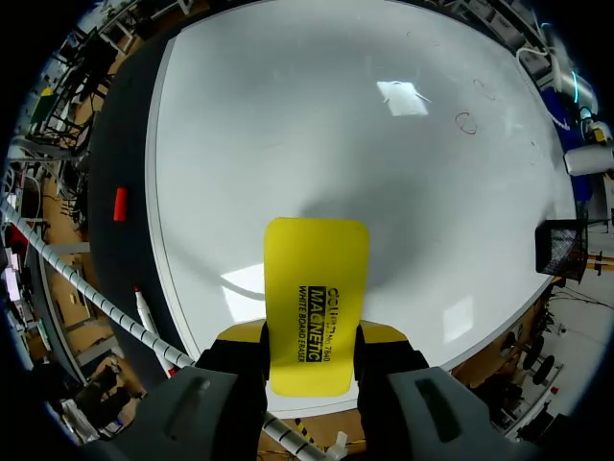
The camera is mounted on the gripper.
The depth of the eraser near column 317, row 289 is 87mm.
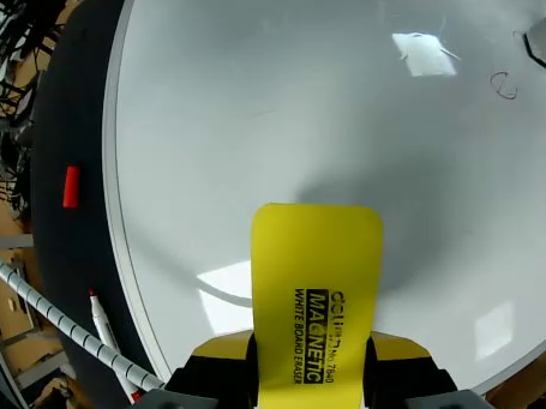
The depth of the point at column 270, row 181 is 157mm.
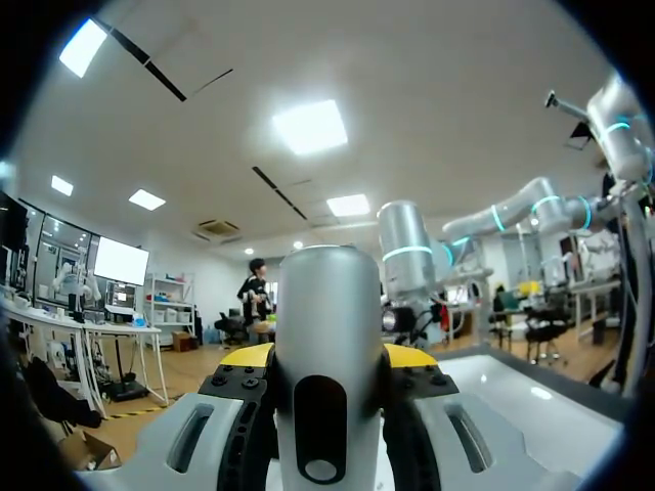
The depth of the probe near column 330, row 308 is 84mm.
